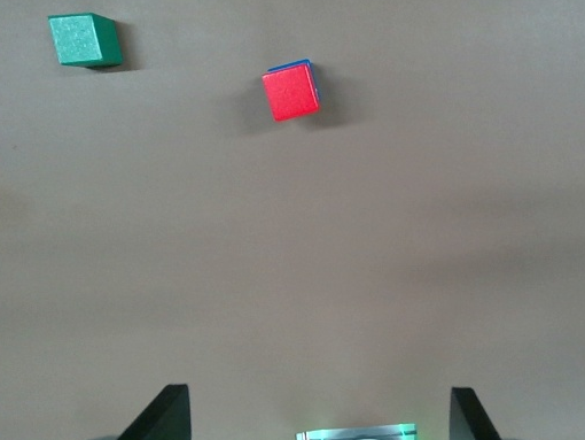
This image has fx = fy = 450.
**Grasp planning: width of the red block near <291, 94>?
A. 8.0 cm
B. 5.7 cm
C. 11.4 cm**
B. 5.7 cm

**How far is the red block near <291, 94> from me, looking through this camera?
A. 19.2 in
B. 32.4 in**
A. 19.2 in

